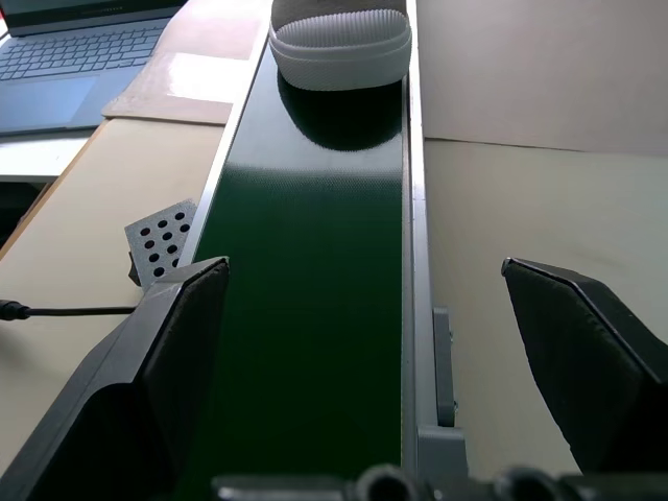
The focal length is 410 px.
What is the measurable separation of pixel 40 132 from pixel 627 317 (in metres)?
0.539

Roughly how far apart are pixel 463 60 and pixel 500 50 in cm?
3.2

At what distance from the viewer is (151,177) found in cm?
28.9

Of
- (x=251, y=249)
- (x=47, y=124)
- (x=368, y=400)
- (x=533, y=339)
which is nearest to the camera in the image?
(x=533, y=339)

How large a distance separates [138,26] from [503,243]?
0.561m

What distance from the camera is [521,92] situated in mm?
296

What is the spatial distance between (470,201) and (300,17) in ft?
0.458

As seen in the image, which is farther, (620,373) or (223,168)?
(223,168)

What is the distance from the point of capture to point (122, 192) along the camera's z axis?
28.5cm

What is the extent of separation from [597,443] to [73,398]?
8.3cm

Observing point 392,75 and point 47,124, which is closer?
point 392,75

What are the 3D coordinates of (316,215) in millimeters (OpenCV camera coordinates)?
(-8, -17, 176)

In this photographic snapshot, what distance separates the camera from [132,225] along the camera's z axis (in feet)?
0.725

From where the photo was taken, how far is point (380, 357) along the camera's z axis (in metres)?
0.138

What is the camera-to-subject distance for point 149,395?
0.199 ft

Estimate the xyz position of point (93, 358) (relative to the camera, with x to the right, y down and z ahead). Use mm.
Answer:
(-37, 16, 63)

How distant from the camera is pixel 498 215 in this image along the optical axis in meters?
0.232

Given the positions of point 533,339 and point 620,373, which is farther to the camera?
point 533,339

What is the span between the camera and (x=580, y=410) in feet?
0.239

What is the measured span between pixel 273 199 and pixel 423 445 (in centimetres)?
11.9

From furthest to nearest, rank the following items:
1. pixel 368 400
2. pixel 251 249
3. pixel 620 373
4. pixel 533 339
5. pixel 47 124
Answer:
pixel 47 124 → pixel 251 249 → pixel 368 400 → pixel 533 339 → pixel 620 373

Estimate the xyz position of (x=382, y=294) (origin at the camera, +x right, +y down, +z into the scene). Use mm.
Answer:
(17, 15, 150)

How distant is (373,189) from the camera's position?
0.180 meters
